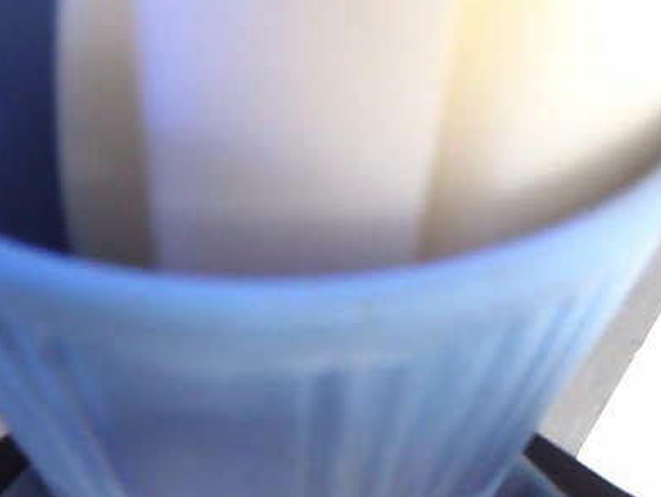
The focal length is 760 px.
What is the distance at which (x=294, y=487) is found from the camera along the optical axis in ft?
0.22

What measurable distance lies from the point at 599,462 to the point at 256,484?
72.5 centimetres

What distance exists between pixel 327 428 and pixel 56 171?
2.45 inches

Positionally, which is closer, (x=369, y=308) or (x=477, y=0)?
(x=369, y=308)

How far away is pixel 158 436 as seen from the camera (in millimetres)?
62

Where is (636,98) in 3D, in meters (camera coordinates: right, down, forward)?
(0.033, -0.016, 0.087)

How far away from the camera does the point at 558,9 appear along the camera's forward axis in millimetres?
90

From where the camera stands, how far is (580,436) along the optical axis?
28.43 inches

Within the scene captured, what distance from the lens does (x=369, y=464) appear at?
6.6cm

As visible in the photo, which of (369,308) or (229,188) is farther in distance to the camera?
(229,188)

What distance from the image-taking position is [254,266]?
0.351 ft

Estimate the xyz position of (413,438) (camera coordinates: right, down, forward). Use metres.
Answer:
(0.007, 0.016, 0.065)

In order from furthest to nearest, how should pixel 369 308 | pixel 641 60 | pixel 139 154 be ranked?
pixel 139 154
pixel 641 60
pixel 369 308

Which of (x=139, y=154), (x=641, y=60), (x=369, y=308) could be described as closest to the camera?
(x=369, y=308)

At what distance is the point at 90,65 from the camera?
9.9cm

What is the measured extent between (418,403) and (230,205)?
51 mm

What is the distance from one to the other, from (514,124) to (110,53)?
0.172 feet

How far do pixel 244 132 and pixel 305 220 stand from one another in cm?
1.4

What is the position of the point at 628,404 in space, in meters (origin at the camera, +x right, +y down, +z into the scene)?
(0.266, 0.141, 0.705)

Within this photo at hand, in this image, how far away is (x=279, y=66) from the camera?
0.315 ft

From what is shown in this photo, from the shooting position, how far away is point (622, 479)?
70.7 cm

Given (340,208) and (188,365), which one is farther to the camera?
(340,208)
